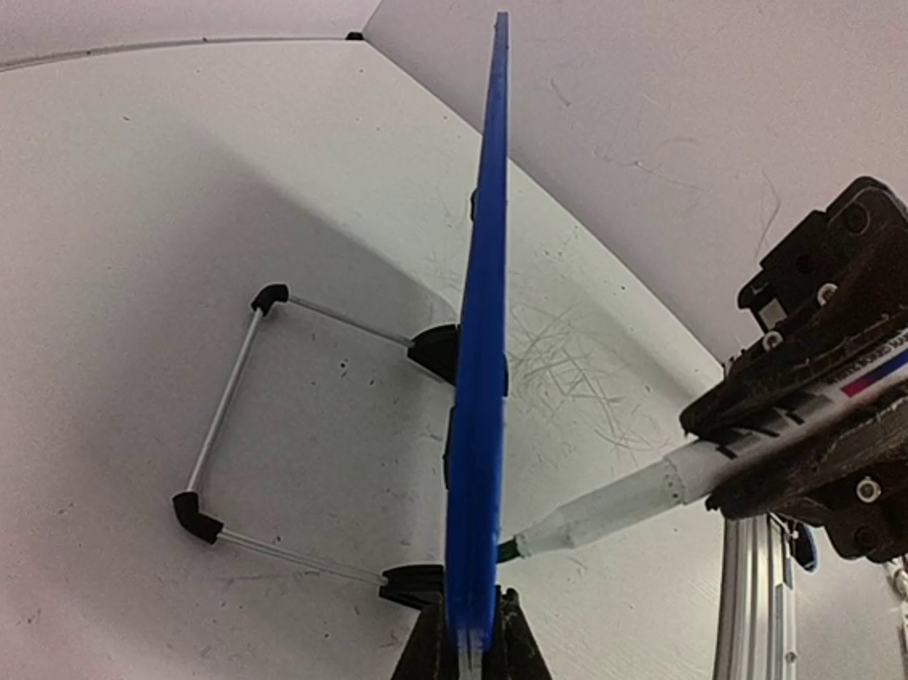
### lateral offset of the marker at [701, 465] from the gripper fingers (cm)? Roughly is fine. Tell me briefly.
Close to 4 centimetres to the right.

